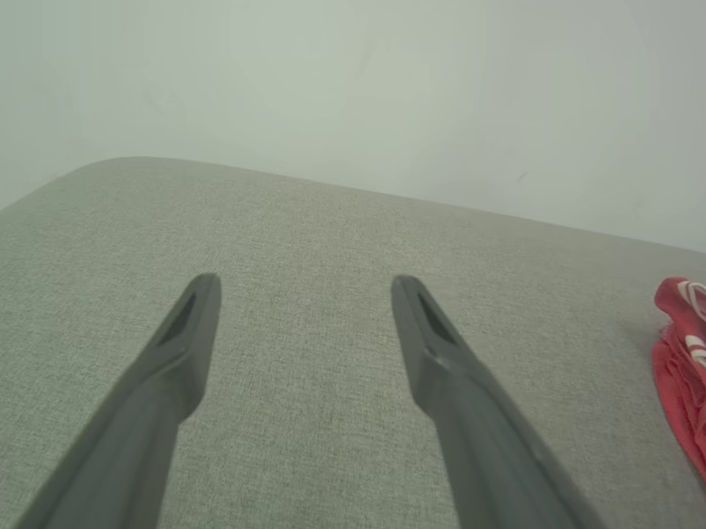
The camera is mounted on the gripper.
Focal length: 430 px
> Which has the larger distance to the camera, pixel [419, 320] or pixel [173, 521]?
pixel [173, 521]
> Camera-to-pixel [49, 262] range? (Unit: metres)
approx. 0.284 meters
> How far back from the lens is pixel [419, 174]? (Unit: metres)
approx. 0.678 meters
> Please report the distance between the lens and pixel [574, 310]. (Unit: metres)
approx. 0.336 meters
